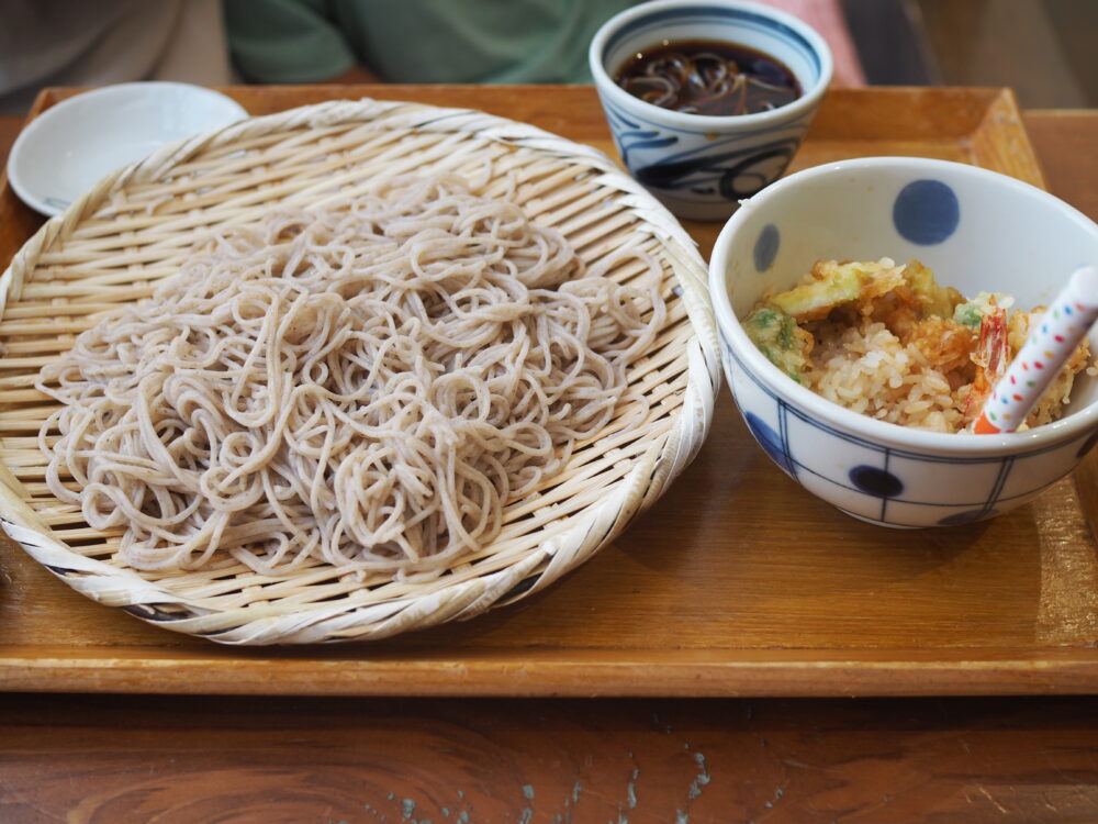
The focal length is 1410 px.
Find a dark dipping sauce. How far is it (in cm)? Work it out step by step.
Pixel: (708, 79)
Edge pixels: (618, 70), (798, 86)
Size in the image = √((798 - 618)² + (86 - 70)²) = 181 px
Real size ≈ 6.8 cm
Depth = focal length × real size / size in the image = 1410 × 6.8 / 181 = 53.0 cm
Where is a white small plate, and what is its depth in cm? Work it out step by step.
Pixel: (107, 135)
Edge pixels: (8, 177), (219, 93)
Size in the image = √((219 - 8)² + (177 - 93)²) = 227 px
Real size ≈ 9.4 cm
Depth = focal length × real size / size in the image = 1410 × 9.4 / 227 = 58.4 cm
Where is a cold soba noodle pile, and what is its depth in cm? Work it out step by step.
Pixel: (346, 383)
Edge pixels: (52, 463), (662, 304)
Size in the image = √((662 - 52)² + (463 - 304)²) = 630 px
Real size ≈ 19.8 cm
Depth = focal length × real size / size in the image = 1410 × 19.8 / 630 = 44.3 cm
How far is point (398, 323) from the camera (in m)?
0.459
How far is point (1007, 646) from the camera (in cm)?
40.1
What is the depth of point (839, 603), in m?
0.411
